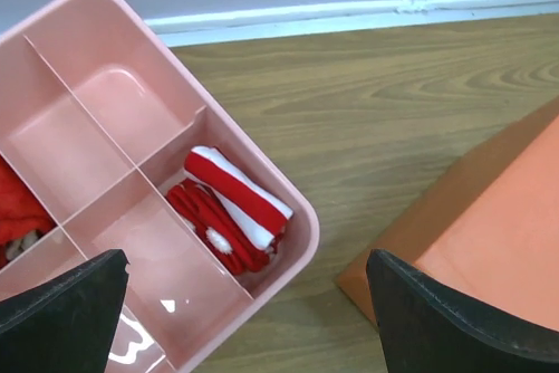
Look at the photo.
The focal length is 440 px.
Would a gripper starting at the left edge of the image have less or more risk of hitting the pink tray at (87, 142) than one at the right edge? More
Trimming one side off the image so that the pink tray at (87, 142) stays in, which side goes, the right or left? Right
